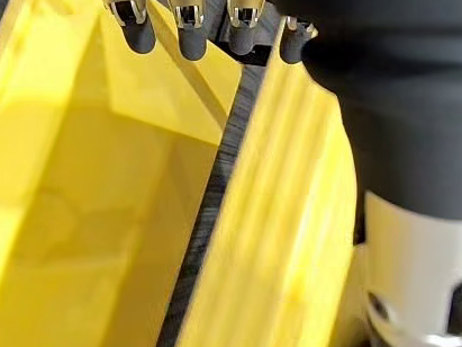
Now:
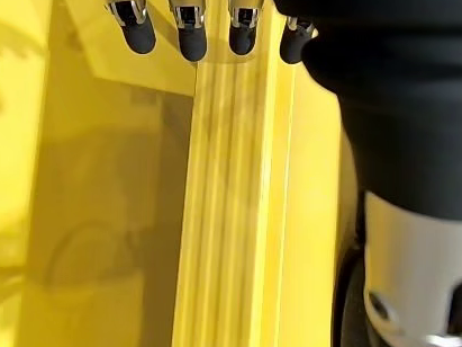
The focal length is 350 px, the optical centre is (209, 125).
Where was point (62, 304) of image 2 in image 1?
[24, 332]
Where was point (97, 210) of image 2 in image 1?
[81, 242]
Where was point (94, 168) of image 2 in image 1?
[89, 200]
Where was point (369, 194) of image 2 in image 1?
on the gripper
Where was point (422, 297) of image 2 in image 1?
on the gripper
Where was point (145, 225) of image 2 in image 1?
[124, 263]
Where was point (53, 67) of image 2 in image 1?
[74, 97]
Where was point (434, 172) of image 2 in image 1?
on the gripper
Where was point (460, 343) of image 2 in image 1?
on the gripper
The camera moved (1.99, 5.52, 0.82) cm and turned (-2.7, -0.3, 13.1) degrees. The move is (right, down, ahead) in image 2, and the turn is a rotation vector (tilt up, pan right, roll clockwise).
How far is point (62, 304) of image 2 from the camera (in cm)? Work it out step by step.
In image 1: (24, 332)
Lens distortion: small
Corrected for the turn = (24, 332) rotated by (2.7, 0.3, -13.1) degrees = (80, 345)
Disparity in y = 345 - 304 = 41 px
Pixels from centre = 345 - 125 = 220 px
Depth = (focal length * move down - pixels from centre * move ahead) / disparity = (350 * 5.52 - 220 * 0.82) / 41 = (1932 - 180.4) / 41 = 1751.6 / 41 = 42.7 cm
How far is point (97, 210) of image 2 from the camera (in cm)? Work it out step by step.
In image 1: (81, 242)
Lens distortion: small
Corrected for the turn = (81, 242) rotated by (2.7, 0.3, -13.1) degrees = (113, 249)
Disparity in y = 249 - 210 = 39 px
Pixels from centre = 249 - 125 = 124 px
Depth = (focal length * move down - pixels from centre * move ahead) / disparity = (350 * 5.52 - 124 * 0.82) / 39 = (1932 - 101.68) / 39 = 1830.32 / 39 = 46.9 cm
